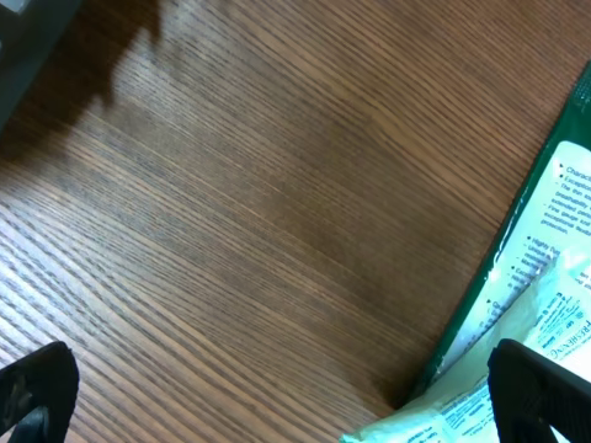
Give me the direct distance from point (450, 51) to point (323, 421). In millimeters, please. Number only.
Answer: 183
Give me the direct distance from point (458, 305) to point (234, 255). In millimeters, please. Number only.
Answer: 108
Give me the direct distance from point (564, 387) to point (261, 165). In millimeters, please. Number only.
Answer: 138
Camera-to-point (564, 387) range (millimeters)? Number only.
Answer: 70
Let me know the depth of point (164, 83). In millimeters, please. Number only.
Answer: 175
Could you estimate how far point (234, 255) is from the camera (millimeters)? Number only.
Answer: 184
